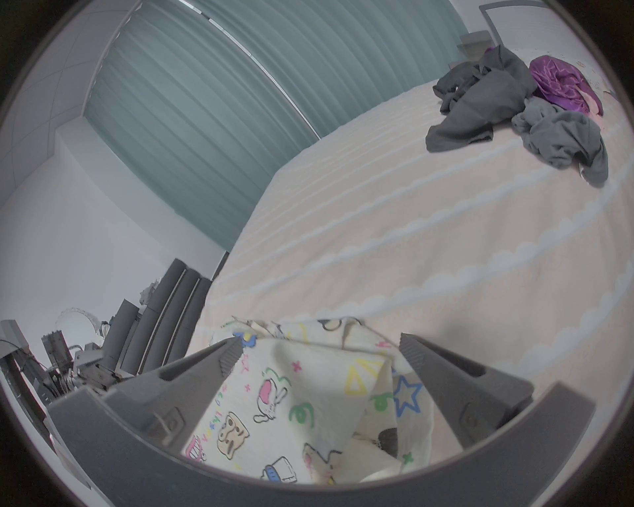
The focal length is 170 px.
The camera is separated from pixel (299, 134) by 115.2cm.
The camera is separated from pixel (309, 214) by 34.5cm.
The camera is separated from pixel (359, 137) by 50.6cm.
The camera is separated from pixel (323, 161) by 55.6cm.
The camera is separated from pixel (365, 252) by 19.3cm.
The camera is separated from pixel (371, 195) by 25.7cm.
